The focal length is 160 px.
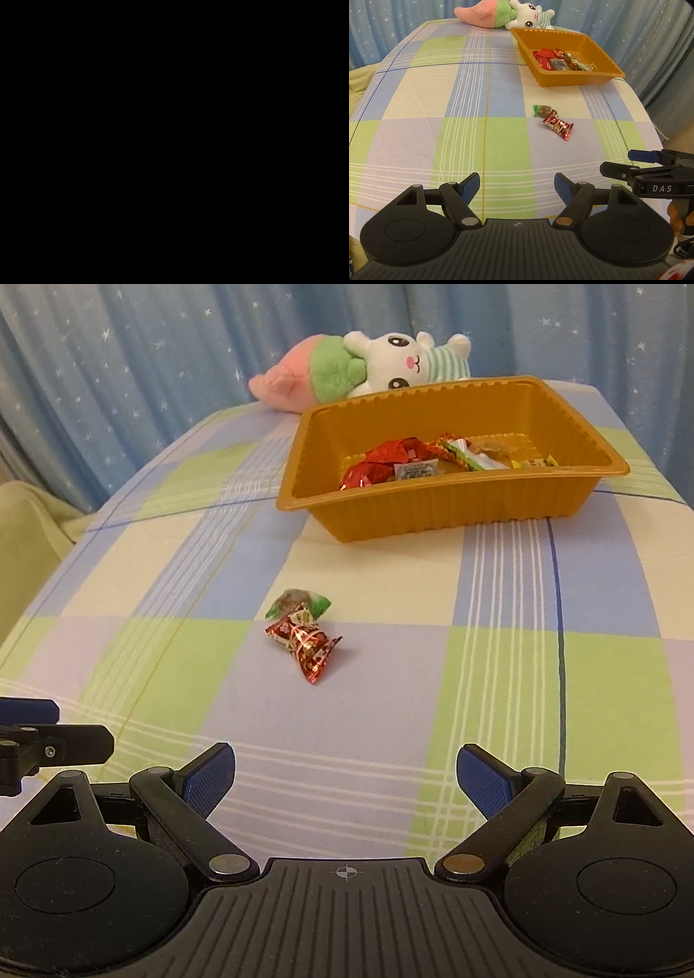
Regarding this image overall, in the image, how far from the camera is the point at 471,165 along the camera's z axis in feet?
0.752

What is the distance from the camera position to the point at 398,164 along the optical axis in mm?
206

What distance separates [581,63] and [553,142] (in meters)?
0.264

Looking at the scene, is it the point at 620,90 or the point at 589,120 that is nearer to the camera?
the point at 589,120

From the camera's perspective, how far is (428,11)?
20.90 inches

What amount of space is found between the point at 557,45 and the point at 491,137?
14.61 inches

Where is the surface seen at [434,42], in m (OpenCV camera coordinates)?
(-0.273, -0.309, 0.408)

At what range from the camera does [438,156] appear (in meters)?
0.228

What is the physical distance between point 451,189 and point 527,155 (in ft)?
0.563

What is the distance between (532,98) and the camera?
12.72 inches

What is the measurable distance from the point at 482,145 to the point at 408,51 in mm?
424

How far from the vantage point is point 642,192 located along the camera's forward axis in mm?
110

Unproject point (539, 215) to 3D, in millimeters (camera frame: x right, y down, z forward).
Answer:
(30, 109, 204)

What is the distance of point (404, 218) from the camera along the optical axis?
51 millimetres

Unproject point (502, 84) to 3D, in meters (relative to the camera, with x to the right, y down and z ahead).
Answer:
(-0.033, -0.113, 0.333)

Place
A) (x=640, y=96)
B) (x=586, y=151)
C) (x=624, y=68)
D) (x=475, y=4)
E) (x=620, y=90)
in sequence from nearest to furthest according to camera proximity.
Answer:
1. (x=586, y=151)
2. (x=620, y=90)
3. (x=475, y=4)
4. (x=624, y=68)
5. (x=640, y=96)

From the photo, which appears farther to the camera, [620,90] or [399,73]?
[620,90]

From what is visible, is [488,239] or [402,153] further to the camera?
[402,153]

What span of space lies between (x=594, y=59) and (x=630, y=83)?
98.0cm

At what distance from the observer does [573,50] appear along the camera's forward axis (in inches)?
18.03

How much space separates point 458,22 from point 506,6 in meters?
0.232

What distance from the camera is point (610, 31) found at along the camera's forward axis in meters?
0.708

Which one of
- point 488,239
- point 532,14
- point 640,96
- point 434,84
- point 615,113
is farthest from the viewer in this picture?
point 640,96
